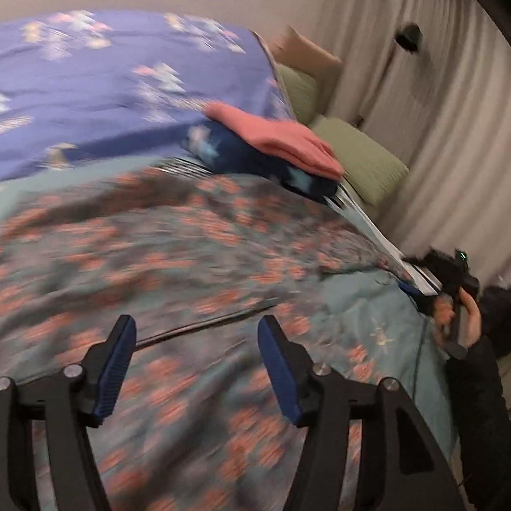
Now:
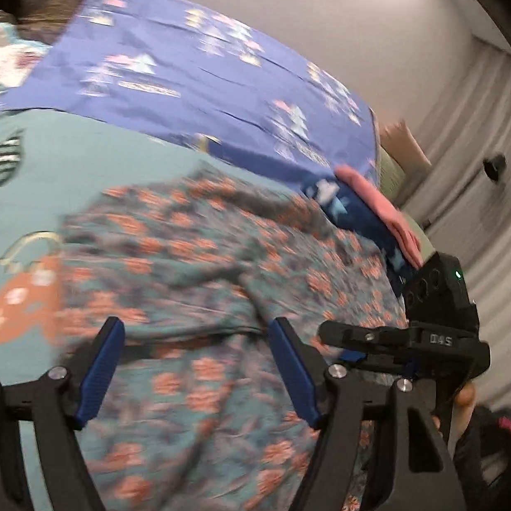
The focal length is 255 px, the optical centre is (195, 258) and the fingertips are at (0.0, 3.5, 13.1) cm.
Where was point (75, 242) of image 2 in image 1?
out of view
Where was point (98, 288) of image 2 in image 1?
out of view
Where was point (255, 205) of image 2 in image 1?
[75, 213]
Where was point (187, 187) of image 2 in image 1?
out of view
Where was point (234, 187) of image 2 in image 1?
[48, 206]
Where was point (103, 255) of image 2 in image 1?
out of view
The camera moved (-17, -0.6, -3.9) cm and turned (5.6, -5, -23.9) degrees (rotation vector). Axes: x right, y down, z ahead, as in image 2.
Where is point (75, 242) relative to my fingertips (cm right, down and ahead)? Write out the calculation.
Same point in image 1: out of view, so can't triangulate
Estimated depth ~ 21.5 cm
Right of the camera ~ -11.0 cm
Down from the camera ~ -1.4 cm
Offset = (right, down, depth) - fingertips = (-11.0, -1.4, 21.5) - (0.0, 3.5, 13.1) = (-11.0, -4.9, 8.4) cm
Between the fingers? no
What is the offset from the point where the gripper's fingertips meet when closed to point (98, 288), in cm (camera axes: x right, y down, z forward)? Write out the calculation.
Same point in image 1: out of view, so can't triangulate
Estimated depth ~ 18.7 cm
Right of the camera ~ -7.6 cm
Down from the camera ~ 2.3 cm
Offset = (right, down, depth) - fingertips = (-7.6, 2.3, 18.7) - (0.0, 3.5, 13.1) = (-7.6, -1.2, 5.6) cm
Between the fingers? no
